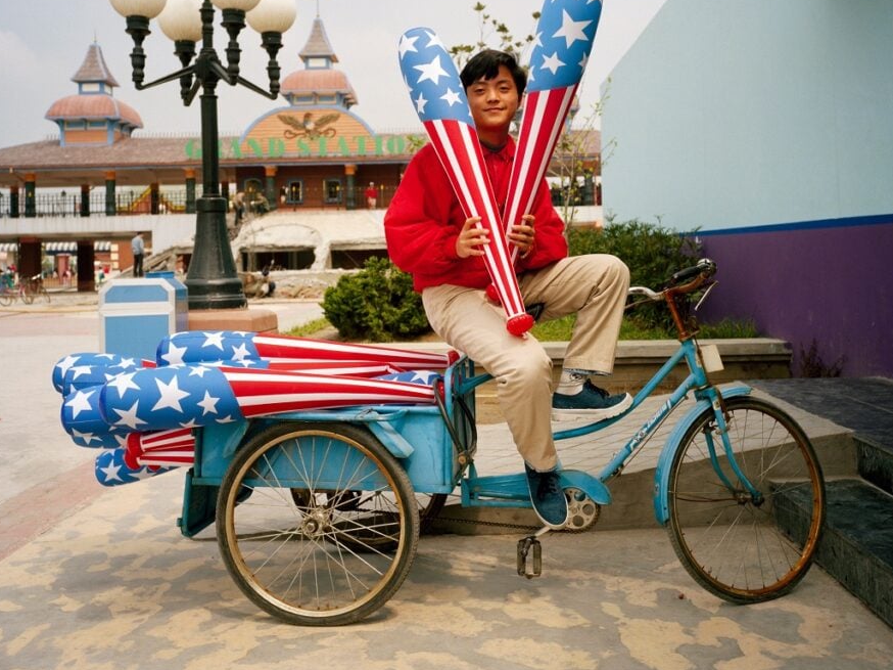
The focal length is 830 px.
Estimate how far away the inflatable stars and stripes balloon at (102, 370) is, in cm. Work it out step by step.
Opposite edges: (55, 390), (154, 361)
Actual span ≈ 40.7 cm
Span in pixels = sqrt((154 - 55)^2 + (390 - 361)^2) = 103 px
Depth = focal length * actual span / span in pixels = 830 * 40.7 / 103 = 328.0 cm
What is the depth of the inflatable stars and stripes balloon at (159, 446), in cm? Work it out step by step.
Opposite edges: (124, 449), (195, 447)
Actual span ≈ 27.0 cm
Span in pixels = sqrt((195 - 124)^2 + (449 - 447)^2) = 71 px
Depth = focal length * actual span / span in pixels = 830 * 27.0 / 71 = 315.6 cm
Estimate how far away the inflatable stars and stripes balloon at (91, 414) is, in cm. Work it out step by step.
Opposite edges: (65, 431), (126, 431)
Actual span ≈ 22.0 cm
Span in pixels = 126 - 65 = 61 px
Depth = focal length * actual span / span in pixels = 830 * 22.0 / 61 = 299.3 cm
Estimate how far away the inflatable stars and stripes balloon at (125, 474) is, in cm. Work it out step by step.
Opposite edges: (97, 482), (171, 467)
Actual span ≈ 30.3 cm
Span in pixels = sqrt((171 - 97)^2 + (482 - 467)^2) = 76 px
Depth = focal length * actual span / span in pixels = 830 * 30.3 / 76 = 330.9 cm
